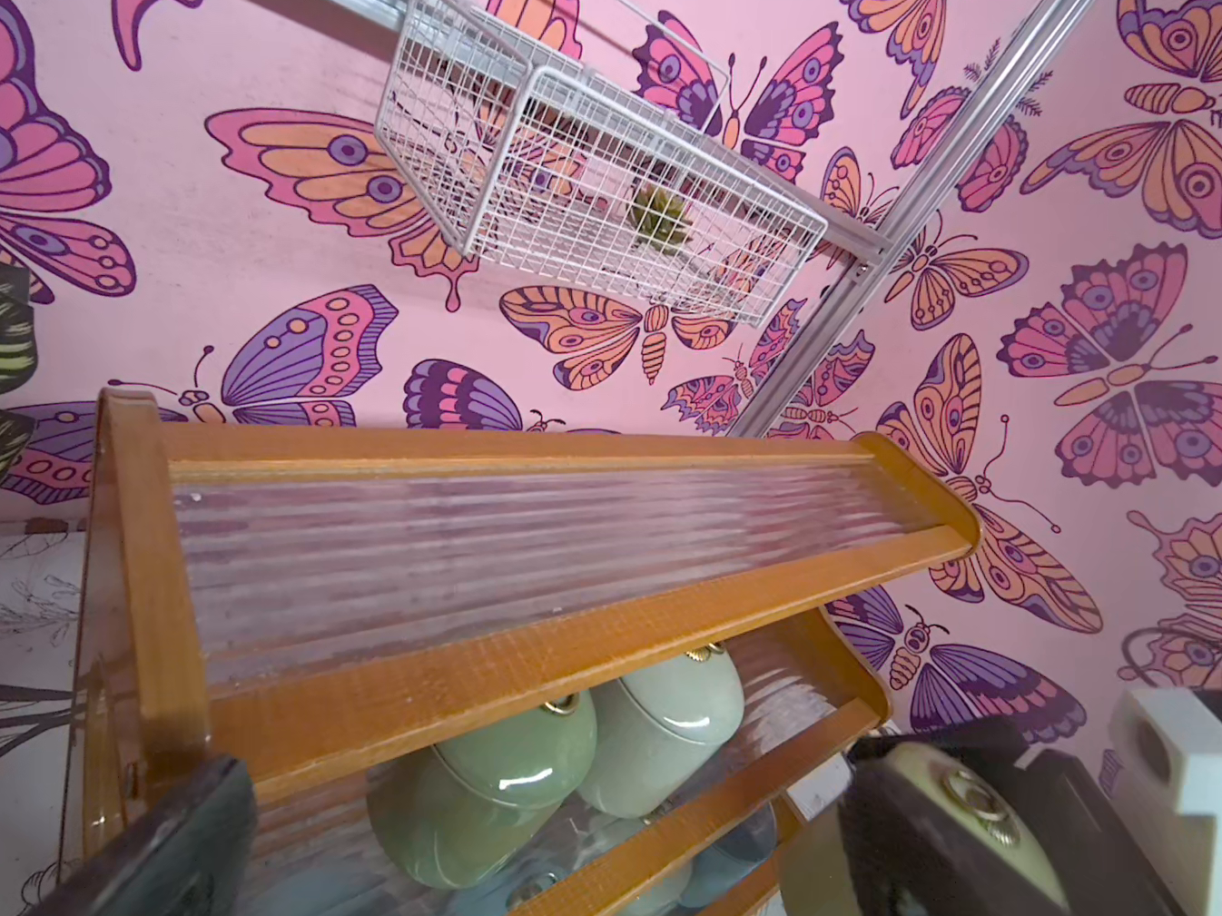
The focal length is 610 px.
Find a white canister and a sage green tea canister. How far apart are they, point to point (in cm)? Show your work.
White canister: pixel (668, 710), depth ≈ 26.7 cm
Sage green tea canister: pixel (463, 801), depth ≈ 21.3 cm
Difference across the image ≈ 8.2 cm
Depth difference = 26.7 − 21.3 = 5.4 cm
Straight-line distance = √(difference across the image² + depth difference²) = √(8.2² + 5.4²) = 9.8 cm
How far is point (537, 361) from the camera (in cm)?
64.6
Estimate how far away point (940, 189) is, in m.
0.74
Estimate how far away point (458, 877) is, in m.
0.24
